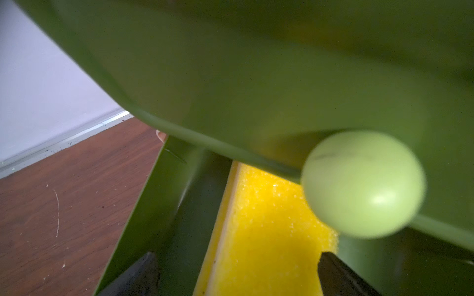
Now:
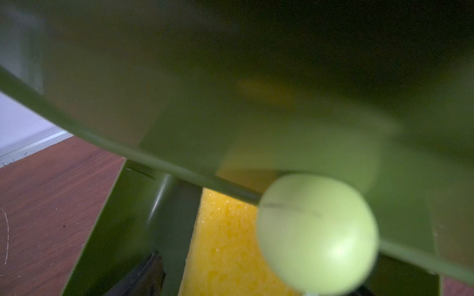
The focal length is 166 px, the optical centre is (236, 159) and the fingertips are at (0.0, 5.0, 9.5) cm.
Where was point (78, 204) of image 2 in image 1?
[115, 188]
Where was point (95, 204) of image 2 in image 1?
[129, 188]
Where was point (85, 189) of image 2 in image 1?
[120, 175]
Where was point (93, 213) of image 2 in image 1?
[127, 197]
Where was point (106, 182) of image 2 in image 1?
[138, 169]
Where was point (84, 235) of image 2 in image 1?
[120, 216]
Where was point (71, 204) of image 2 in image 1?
[109, 187]
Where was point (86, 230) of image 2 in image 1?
[121, 211]
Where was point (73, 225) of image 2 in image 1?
[111, 206]
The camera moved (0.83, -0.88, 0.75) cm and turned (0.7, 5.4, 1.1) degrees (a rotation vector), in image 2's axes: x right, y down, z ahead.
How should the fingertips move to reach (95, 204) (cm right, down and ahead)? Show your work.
In image 1: (129, 188)
Lens distortion: small
With the camera's turn undone = (129, 188) rotated by (-0.7, -5.4, -1.1) degrees = (106, 195)
Shift in x = 106 - 95 = 11 px
Pixels from centre = 106 - 236 = -130 px
Depth = (focal length * move right - pixels from centre * move ahead) / shift = (166 * 0.83 - (-130) * 0.75) / 11 = (137.78 - (-97.5)) / 11 = 235.28 / 11 = 21.4 cm
Right of the camera ~ -18.2 cm
Down from the camera ~ 5.3 cm
From the fingertips = (right, down, depth) - fingertips = (-18.2, 5.3, 21.4) - (0.0, 5.0, 9.5) = (-18.2, 0.3, 11.9) cm
Between the fingers? no
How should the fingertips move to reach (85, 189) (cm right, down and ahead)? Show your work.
In image 1: (120, 175)
Lens distortion: small, but non-square pixels can throw off triangulation
Depth ~ 22.5 cm
Right of the camera ~ -20.5 cm
Down from the camera ~ 3.6 cm
From the fingertips = (right, down, depth) - fingertips = (-20.5, 3.6, 22.5) - (0.0, 5.0, 9.5) = (-20.5, -1.4, 13.0) cm
Between the fingers? no
